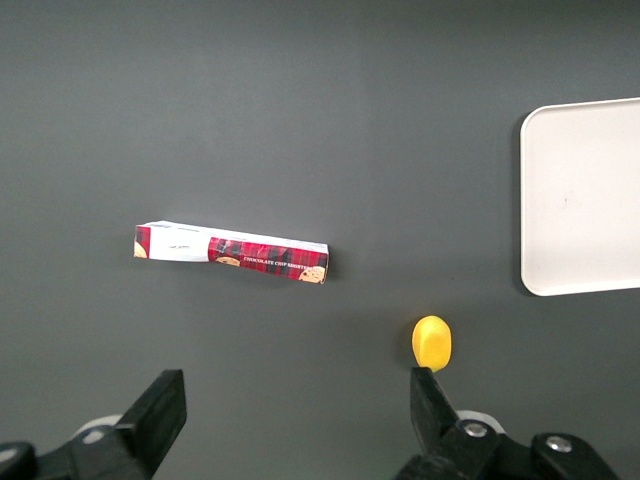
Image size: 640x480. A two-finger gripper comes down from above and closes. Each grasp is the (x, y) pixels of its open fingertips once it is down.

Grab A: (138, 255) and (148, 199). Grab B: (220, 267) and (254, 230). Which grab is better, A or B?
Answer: B

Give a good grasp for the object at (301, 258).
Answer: [[232, 268], [237, 228]]

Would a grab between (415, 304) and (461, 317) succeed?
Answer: No

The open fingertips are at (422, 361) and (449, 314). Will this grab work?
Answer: Yes

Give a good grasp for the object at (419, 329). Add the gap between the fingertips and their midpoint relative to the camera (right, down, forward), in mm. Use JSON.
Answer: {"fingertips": [[405, 355], [453, 322]], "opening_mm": 84, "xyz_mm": [156, 137, 568]}

